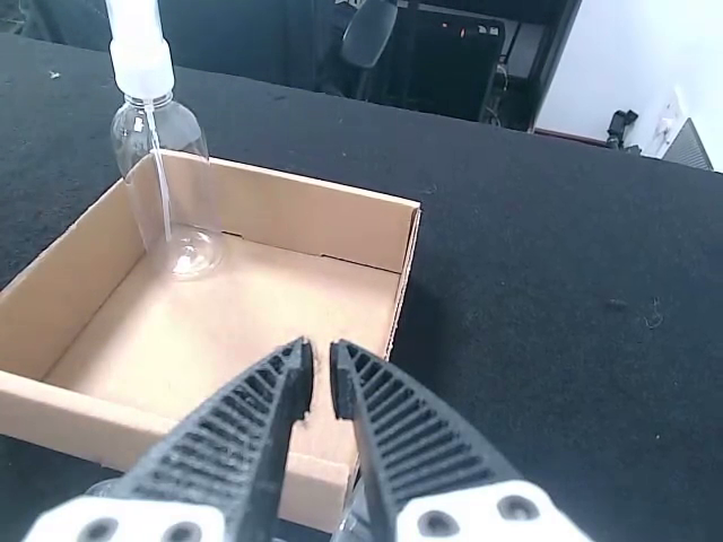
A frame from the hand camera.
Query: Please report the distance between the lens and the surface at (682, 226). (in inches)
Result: around 13.2 inches
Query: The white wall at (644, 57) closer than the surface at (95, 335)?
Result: no
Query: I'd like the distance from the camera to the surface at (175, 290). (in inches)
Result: around 10.8 inches
